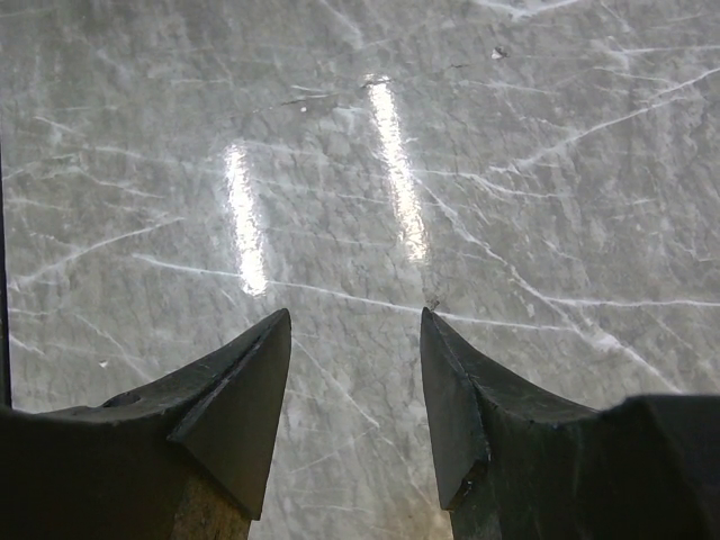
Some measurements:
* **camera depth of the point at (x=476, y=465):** 7.1 centimeters
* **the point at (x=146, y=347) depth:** 32.6 centimeters
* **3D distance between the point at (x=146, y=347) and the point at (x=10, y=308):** 11.6 centimeters
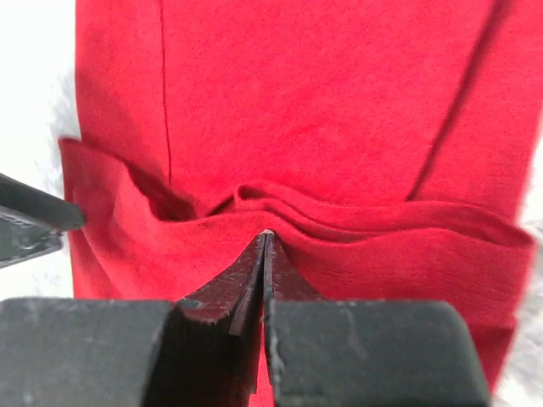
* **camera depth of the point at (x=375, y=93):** 13.3 centimeters
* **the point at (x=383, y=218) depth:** 13.3 centimeters
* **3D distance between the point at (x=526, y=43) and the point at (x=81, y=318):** 14.5 centimeters
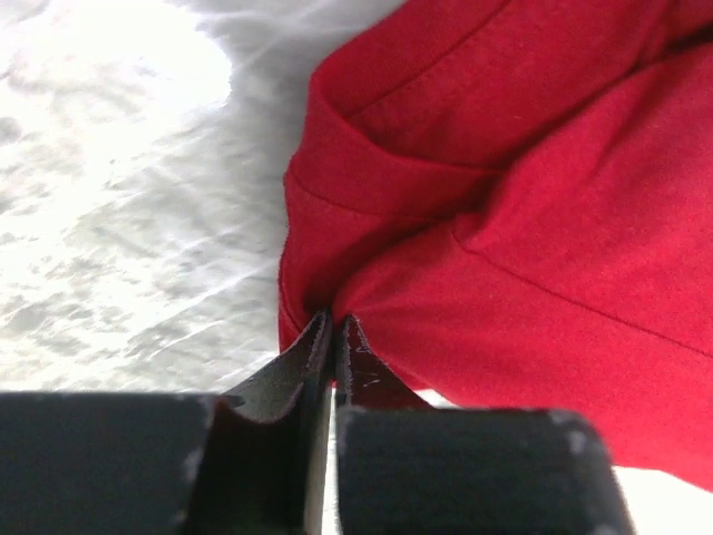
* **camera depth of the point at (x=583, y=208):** 13.1 centimeters
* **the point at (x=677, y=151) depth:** 11.9 centimeters
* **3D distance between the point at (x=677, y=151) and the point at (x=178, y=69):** 13.2 centimeters
